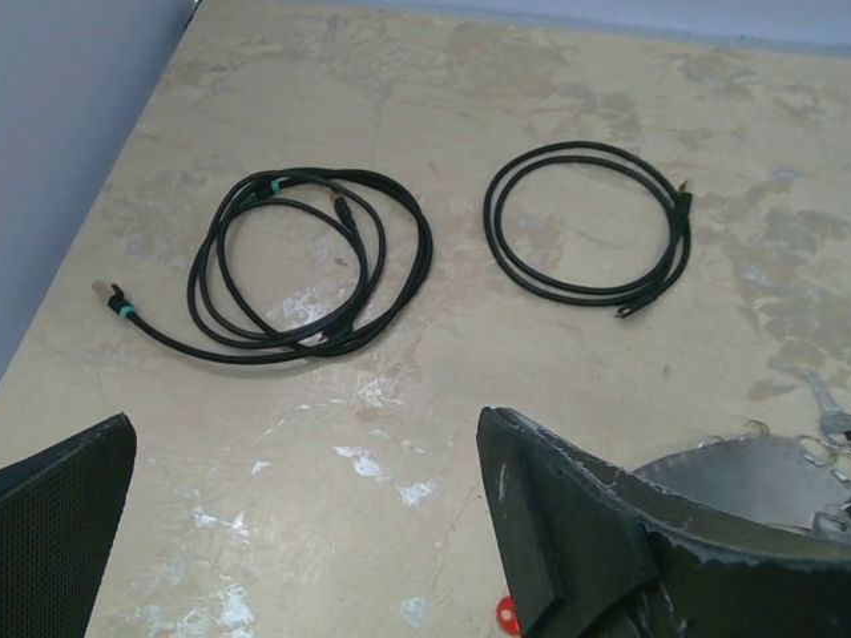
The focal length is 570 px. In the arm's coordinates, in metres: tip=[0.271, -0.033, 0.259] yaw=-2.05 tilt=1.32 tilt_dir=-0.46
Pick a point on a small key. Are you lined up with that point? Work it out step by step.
Small key: pixel (843, 428)
Spot straight below the gripper: (362, 535)
Error right in the image ≈ 0.313 m
Error up in the image ≈ 0.059 m
Image right, in the arm's axes = (cos(yaw), sin(yaw)) = (cos(-2.05), sin(-2.05)) = (-0.461, -0.887)
Image up, in the arm's axes = (-sin(yaw), cos(yaw)) = (0.887, -0.461)
Move = error right × image right + error up × image up = 0.313 × (-0.461, -0.887) + 0.059 × (0.887, -0.461) = (-0.092, -0.305) m
Goal = tip + move = (0.271, -0.033) + (-0.092, -0.305) = (0.179, -0.338) m
Distance to move = √((-0.092)² + (-0.305)²) = 0.319 m
Lined up (within 0.02 m)? 0.319 ≥ 0.02, so no
